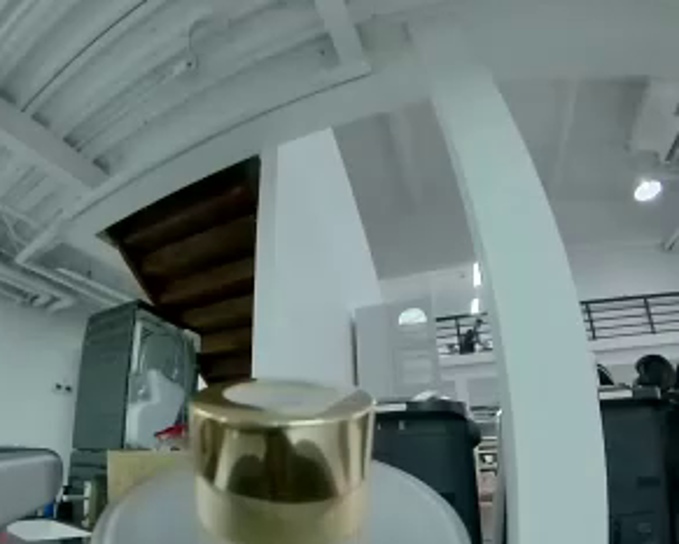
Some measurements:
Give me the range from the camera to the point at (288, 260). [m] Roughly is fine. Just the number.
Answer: 1.59
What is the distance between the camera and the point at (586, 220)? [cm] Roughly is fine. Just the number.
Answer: 527
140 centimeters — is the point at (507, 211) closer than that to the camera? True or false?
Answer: true
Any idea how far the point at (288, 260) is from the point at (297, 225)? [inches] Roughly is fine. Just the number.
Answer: 11
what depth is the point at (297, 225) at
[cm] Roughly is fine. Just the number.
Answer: 179
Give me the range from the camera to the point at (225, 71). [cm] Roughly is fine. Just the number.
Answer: 165
